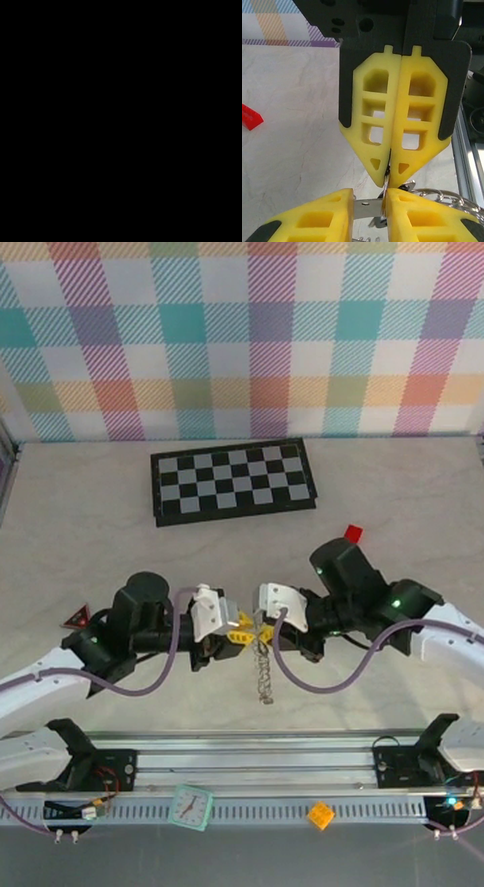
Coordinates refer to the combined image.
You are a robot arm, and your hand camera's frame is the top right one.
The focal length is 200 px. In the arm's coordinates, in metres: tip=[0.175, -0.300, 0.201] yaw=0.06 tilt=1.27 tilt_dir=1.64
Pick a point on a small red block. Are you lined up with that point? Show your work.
Small red block: pixel (246, 115)
Going straight down, the gripper lands at: (371, 211)
Error right in the picture ≈ -0.242 m
Error up in the picture ≈ 0.248 m
Picture right, in the arm's axes = (cos(yaw), sin(yaw)) = (cos(0.06), sin(0.06)) = (0.998, 0.060)
Picture up, in the arm's axes = (-sin(yaw), cos(yaw)) = (-0.060, 0.998)
Move = error right × picture right + error up × picture up = -0.242 × (0.998, 0.060) + 0.248 × (-0.060, 0.998) = (-0.256, 0.233) m
New position = tip + move = (0.175, -0.300) + (-0.256, 0.233) = (-0.081, -0.067) m
Distance to move = √((-0.256)² + 0.233²) = 0.346 m
Lined up (within 0.02 m)? 0.346 ≥ 0.02, so no
